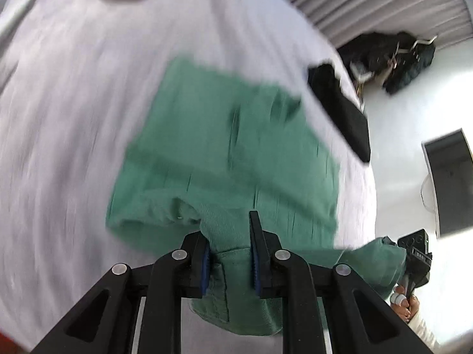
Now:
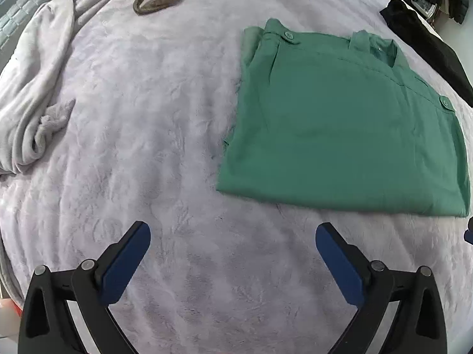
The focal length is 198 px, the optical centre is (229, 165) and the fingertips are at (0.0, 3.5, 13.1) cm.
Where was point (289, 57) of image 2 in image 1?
[196, 93]
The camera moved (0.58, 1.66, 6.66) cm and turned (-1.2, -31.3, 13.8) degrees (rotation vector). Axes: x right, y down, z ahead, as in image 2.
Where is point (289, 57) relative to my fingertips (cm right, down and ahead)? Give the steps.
In image 1: (196, 93)
Lens distortion: too large to triangulate
Estimated depth ≈ 24.2 cm
Right of the camera ≈ 8.5 cm
Down from the camera ≈ -15.4 cm
Offset = (right, down, depth) - fingertips = (8.5, -15.4, 24.2) - (0.0, 3.5, 13.1) = (8.5, -18.9, 11.1) cm
Between the fingers? no
